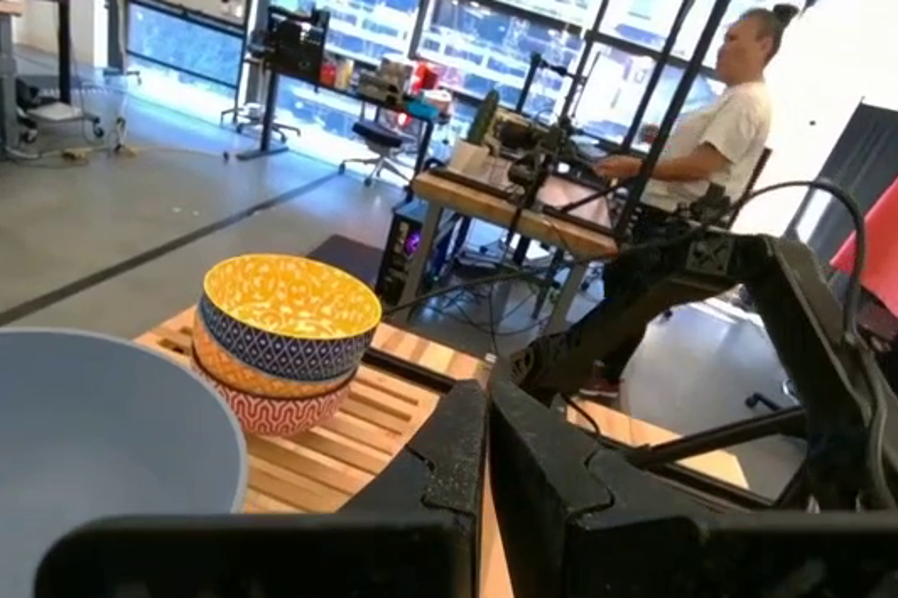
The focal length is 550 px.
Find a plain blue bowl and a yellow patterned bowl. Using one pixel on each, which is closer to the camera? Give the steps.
Plain blue bowl: pixel (59, 431), depth ≈ 24.8 cm
Yellow patterned bowl: pixel (291, 313), depth ≈ 43.0 cm
Comparison: 24.8 < 43.0
Closer: plain blue bowl
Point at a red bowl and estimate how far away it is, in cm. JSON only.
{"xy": [281, 416], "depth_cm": 36.9}
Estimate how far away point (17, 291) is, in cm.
209.6
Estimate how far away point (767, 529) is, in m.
0.035
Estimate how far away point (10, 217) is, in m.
2.593
